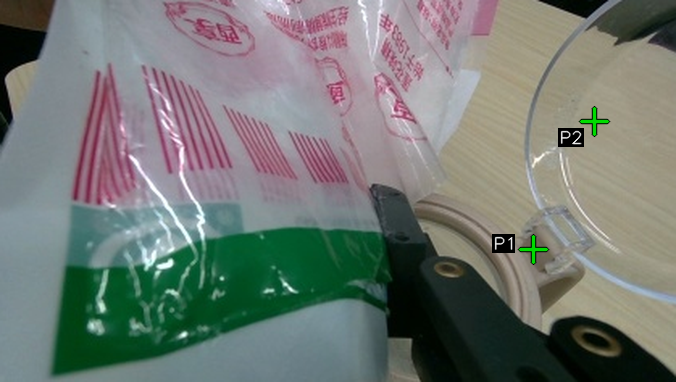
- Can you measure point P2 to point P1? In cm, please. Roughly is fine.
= 25
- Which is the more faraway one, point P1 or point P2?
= point P2
